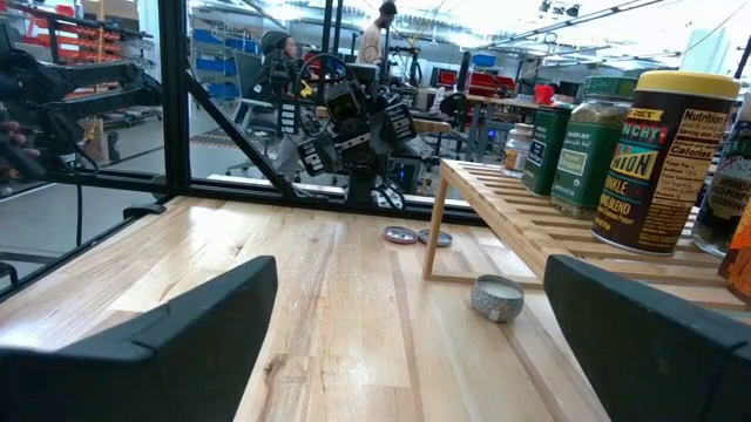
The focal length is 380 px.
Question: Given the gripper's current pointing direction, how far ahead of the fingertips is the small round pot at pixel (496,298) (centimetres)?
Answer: Still 28.5 centimetres.

